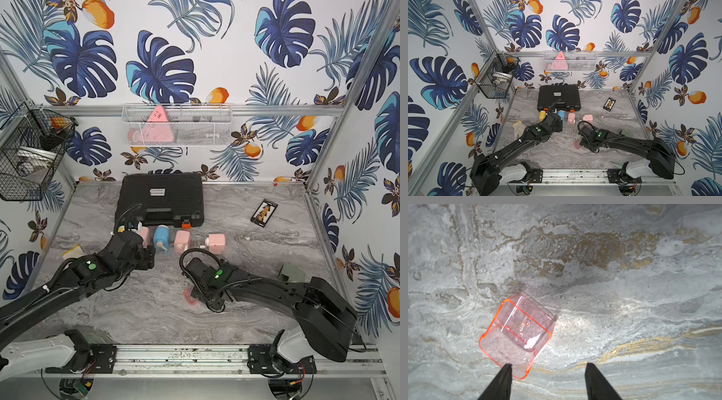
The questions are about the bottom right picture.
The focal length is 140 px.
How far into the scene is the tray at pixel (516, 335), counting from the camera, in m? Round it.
0.16m
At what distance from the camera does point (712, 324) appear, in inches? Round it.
5in
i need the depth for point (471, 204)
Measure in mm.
119mm
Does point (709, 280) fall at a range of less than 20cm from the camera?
Yep
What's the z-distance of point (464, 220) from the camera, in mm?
125mm
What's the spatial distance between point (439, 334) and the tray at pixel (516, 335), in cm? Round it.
12cm
